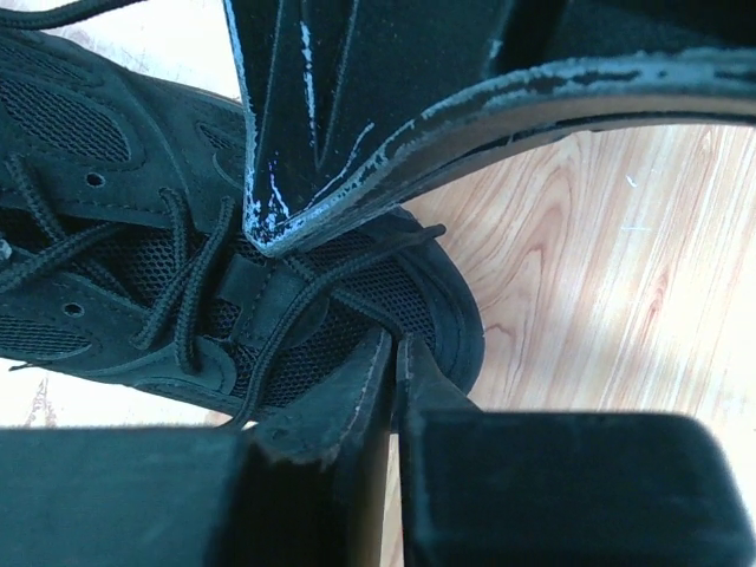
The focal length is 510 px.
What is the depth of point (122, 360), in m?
0.128
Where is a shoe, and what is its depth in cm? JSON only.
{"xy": [98, 278], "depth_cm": 11.8}
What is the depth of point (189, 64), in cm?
19.8
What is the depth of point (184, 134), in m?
0.138
